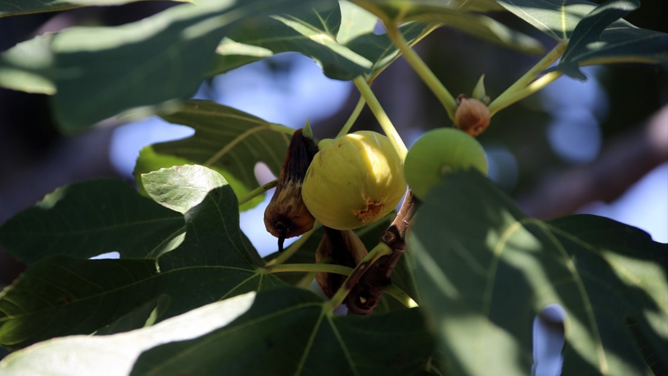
Query: To grasp the leaf stalk at (381, 116), what opening width is needed, in meters? Return JSON.
Result: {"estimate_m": 0.005}
Query: What's the z-distance of the large green fig leaf at (136, 279) from the camera, in meters? Return JSON.
Result: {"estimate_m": 0.444}
Query: How wide does the hand have to open to take the green unripe fig at (354, 180), in meters? Return JSON.
Result: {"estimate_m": 0.043}
Query: the green stem at (422, 69) how wide
Measure in meters. Return JSON.
Result: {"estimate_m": 0.005}
